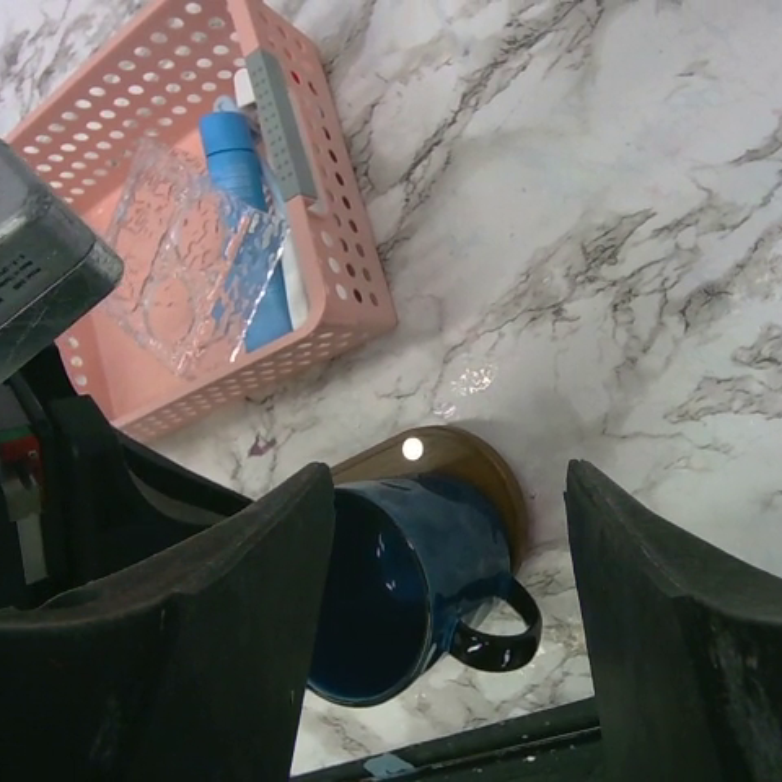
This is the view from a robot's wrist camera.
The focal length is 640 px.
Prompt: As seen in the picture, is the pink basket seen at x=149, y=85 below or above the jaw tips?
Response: above

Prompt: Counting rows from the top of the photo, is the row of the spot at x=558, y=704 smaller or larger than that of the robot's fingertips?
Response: larger

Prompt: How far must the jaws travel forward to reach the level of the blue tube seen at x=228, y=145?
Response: 0.27 meters

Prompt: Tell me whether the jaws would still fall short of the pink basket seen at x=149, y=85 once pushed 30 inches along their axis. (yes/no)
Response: no

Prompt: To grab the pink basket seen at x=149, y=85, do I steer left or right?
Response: left

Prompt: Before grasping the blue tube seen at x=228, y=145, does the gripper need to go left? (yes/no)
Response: yes

